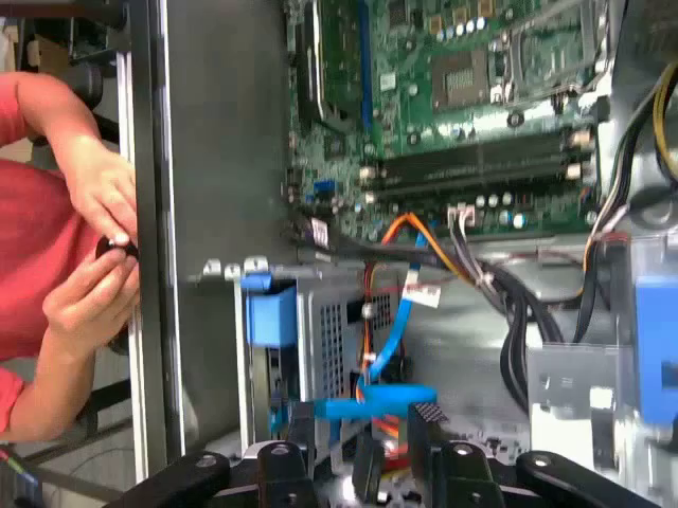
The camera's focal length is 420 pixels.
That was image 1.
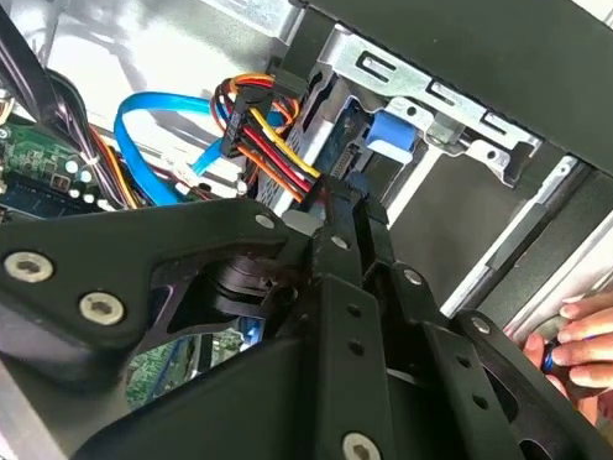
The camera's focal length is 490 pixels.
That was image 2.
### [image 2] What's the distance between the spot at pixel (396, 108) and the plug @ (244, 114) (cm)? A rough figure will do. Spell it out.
five centimetres

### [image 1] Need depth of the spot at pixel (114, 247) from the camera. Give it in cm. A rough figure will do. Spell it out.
forty-six centimetres

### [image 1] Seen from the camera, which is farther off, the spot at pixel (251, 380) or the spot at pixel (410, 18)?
the spot at pixel (410, 18)

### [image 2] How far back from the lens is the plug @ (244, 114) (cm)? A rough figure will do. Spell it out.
seventeen centimetres

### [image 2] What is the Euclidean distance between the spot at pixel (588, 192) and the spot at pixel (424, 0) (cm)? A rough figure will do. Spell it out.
nine centimetres

